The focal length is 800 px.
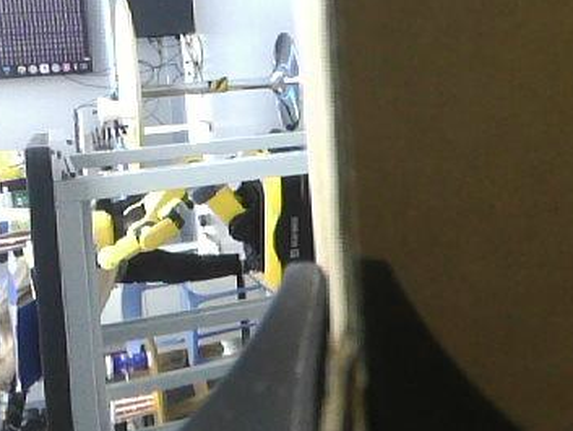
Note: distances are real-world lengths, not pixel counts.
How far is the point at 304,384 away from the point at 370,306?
19mm

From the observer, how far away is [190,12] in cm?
522.4

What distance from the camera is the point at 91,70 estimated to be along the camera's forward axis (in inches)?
207.40

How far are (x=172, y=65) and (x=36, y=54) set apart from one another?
0.85m

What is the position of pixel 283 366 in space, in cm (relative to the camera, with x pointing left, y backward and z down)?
(0.0, -8.9, 1.6)

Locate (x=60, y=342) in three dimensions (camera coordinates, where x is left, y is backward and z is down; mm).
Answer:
(537, -2025, 296)

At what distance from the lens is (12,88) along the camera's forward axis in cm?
517.7

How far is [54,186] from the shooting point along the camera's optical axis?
1.97m

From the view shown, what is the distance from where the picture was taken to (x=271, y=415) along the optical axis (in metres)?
0.08

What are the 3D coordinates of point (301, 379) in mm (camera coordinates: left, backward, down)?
(-2, -86, 17)

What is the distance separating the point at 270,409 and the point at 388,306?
0.083 ft

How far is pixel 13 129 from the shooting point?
522.5cm

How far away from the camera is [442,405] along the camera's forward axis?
0.08m

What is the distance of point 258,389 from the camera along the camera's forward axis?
0.09m

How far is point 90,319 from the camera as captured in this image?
2.06 metres

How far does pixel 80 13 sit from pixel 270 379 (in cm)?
543.1

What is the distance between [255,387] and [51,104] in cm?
542.6
